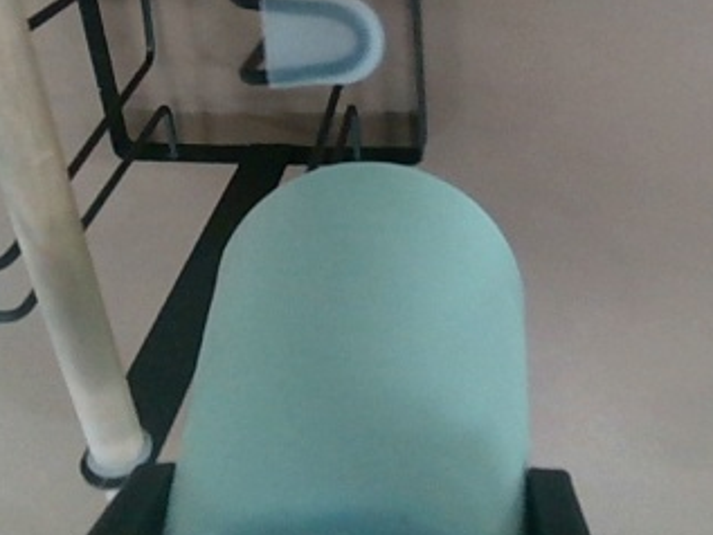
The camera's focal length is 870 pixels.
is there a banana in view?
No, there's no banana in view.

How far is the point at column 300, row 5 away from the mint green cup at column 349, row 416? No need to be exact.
Around 9 centimetres, point to point.

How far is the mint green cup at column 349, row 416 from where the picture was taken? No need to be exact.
Looks like 13 centimetres.

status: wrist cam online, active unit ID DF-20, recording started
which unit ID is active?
DF-20

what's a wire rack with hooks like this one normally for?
Hanging or holding items

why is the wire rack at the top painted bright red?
It isn't red, the wire rack is black.

